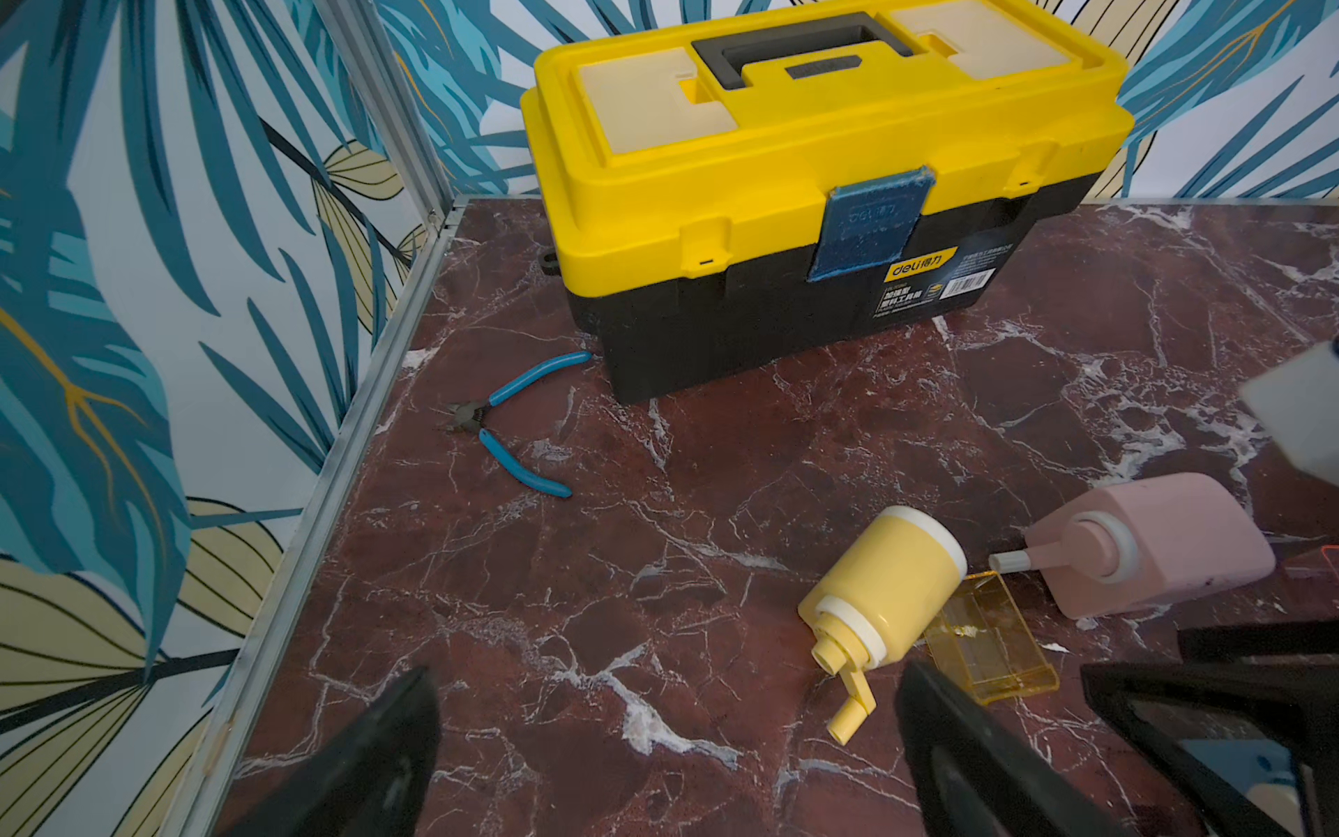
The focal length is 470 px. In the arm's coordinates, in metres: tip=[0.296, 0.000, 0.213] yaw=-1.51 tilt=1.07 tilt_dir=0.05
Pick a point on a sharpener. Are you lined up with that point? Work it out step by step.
Sharpener: at (881, 586)
Where the gripper would land, going straight down: (661, 730)
Offset right in the image ~ 0.102 m
Offset up in the image ~ 0.050 m
Image right, in the arm's axes = (cos(yaw), sin(yaw)) = (cos(-1.51), sin(-1.51)) = (0.061, -0.998)
Image up, in the arm's axes = (-sin(yaw), cos(yaw)) = (0.998, 0.061)
Move = offset right * image right + offset up * image up = 0.102 * (0.061, -0.998) + 0.050 * (0.998, 0.061) = (0.056, -0.099) m
New position = tip + move = (0.296, 0.000) + (0.056, -0.099) = (0.352, -0.099) m
Length of the move = sqrt(0.056**2 + (-0.099)**2) = 0.114 m
Lined up (within 0.02 m)? 0.114 >= 0.02, so no
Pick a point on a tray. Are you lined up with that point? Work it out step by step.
Tray: at (993, 637)
Where the gripper would land, going straight down: (661, 730)
Offset right in the image ~ 0.201 m
Offset up in the image ~ 0.044 m
Image right, in the arm's axes = (cos(yaw), sin(yaw)) = (cos(-1.51), sin(-1.51)) = (0.061, -0.998)
Image up, in the arm's axes = (-sin(yaw), cos(yaw)) = (0.998, 0.061)
Move = offset right * image right + offset up * image up = 0.201 * (0.061, -0.998) + 0.044 * (0.998, 0.061) = (0.056, -0.198) m
New position = tip + move = (0.296, 0.000) + (0.056, -0.198) = (0.352, -0.198) m
Length of the move = sqrt(0.056**2 + (-0.198)**2) = 0.206 m
Lined up (within 0.02 m)? 0.206 >= 0.02, so no
